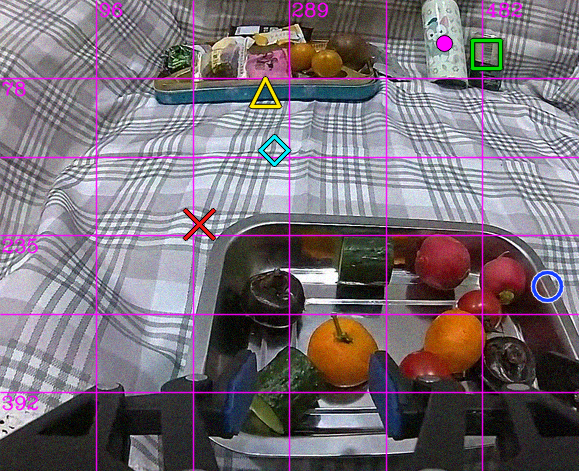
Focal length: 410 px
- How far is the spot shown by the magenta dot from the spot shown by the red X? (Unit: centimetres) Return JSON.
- {"estimate_cm": 47.3}
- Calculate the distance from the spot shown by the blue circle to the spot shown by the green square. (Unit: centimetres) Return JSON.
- {"estimate_cm": 44.7}
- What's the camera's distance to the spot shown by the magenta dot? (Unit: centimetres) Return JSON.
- {"estimate_cm": 54.3}
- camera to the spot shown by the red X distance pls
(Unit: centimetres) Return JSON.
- {"estimate_cm": 32.5}
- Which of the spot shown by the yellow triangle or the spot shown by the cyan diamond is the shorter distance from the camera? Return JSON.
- {"estimate": "spot shown by the cyan diamond"}
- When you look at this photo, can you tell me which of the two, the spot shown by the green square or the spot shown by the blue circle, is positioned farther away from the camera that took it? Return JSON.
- {"estimate": "spot shown by the green square"}
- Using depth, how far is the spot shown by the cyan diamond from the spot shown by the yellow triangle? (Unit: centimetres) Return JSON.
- {"estimate_cm": 13.1}
